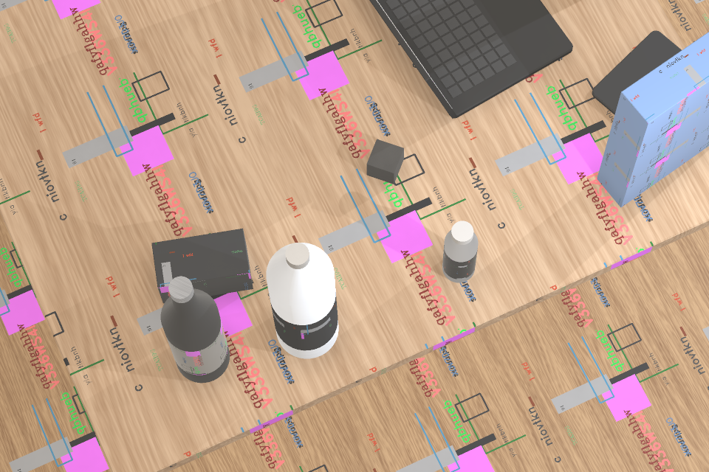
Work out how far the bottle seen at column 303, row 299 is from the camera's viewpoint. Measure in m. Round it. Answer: 2.4 metres
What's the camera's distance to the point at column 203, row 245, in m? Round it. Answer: 2.6 metres
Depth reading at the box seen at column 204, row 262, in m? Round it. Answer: 2.6 metres
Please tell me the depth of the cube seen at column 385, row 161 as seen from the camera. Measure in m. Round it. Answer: 2.7 metres
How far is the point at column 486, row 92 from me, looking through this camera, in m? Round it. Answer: 2.7 metres
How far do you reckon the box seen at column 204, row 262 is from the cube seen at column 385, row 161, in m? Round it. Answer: 0.3 metres
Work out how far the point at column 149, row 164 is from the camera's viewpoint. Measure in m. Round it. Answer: 2.7 metres
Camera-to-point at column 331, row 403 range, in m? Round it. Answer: 3.3 metres
